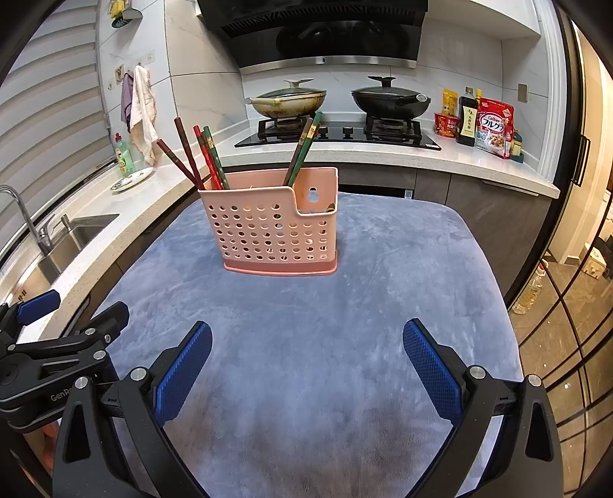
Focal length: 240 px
> Based on this photo, what's the distance between the pink perforated utensil holder at column 274, row 234 and the blue-grey cloth at column 307, row 318, in millimetres? A rough figure will do.
119
> I want the one farther from the camera, the spot at pixel column 221, row 410 or the pink perforated utensil holder at column 274, row 234.
pink perforated utensil holder at column 274, row 234
> For the log: distance between the spot at pixel column 342, row 120 and the spot at pixel column 276, row 259, in millimetres? A rough figure will do.
1034
> What's the distance from my viewpoint to the blue-grey cloth at column 307, row 318, in millimetres? A rough figure will do.
301
> distance from the spot at pixel column 370, row 120 to the spot at pixel column 368, row 203, in millimetres? A rough figure will do.
490
> Work out how far the spot at pixel column 370, row 120 is from the camera's viewpoint. Answer in millimetres. A rough figure will do.
778
> Give me the range from the camera to the spot at pixel column 276, row 259. Answer in millimetres. A rough figure will do.
346
> camera distance: the spot at pixel column 368, row 203 less than the spot at pixel column 428, row 71? Yes or no?
Yes.
